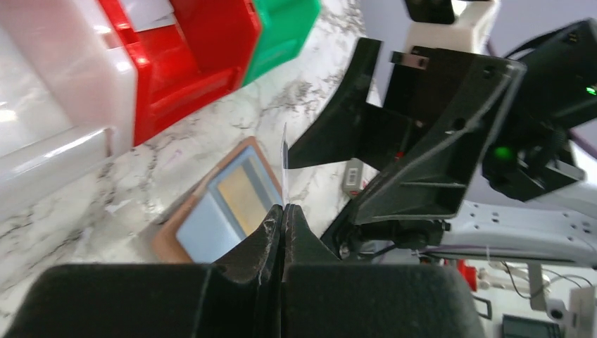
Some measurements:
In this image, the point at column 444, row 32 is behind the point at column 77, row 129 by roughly 3cm.
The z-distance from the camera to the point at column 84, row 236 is 20cm.
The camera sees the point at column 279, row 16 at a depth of 30cm.
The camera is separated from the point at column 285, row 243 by 10cm.
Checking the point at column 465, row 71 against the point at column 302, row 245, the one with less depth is the point at column 302, row 245.
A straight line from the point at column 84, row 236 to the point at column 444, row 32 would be 28cm long.
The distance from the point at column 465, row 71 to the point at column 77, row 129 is 24cm.
